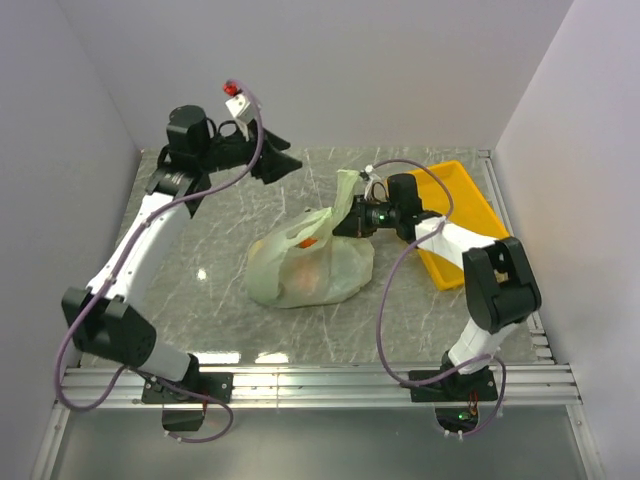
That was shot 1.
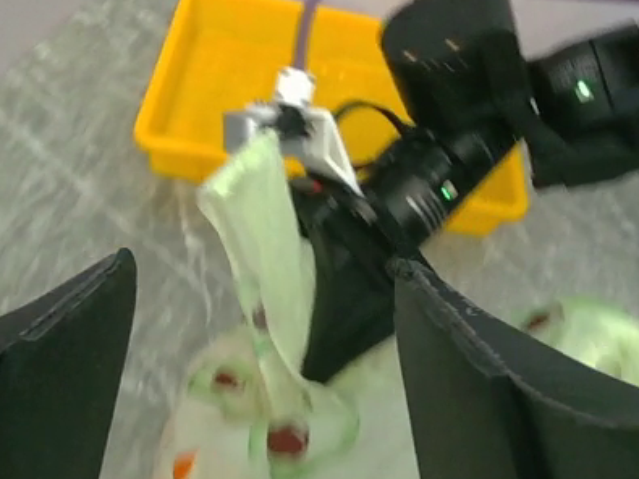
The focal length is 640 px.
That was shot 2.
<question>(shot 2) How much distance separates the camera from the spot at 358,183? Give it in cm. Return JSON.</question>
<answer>{"result_cm": 35}</answer>
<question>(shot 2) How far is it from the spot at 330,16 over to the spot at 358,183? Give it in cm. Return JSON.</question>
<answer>{"result_cm": 42}</answer>
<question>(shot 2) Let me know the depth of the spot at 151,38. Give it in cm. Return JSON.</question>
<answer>{"result_cm": 71}</answer>
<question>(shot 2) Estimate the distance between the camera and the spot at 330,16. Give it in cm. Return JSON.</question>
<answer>{"result_cm": 70}</answer>
